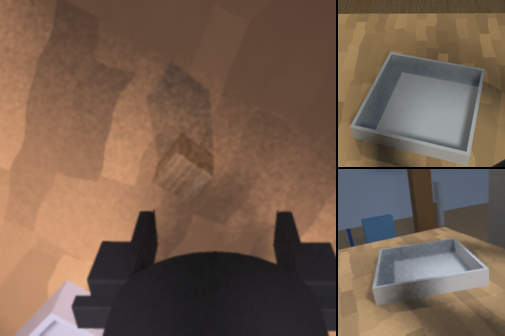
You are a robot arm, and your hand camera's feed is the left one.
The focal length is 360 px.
Estimate the camera's range to the block located at (184, 168). Round it.
Answer:
24 centimetres
In terms of distance to the camera, which is greater: point (300, 187) or point (38, 263)?
Answer:
point (38, 263)
how far apart point (174, 19) and the block located at (184, 168)
Round it.
Answer:
10 centimetres
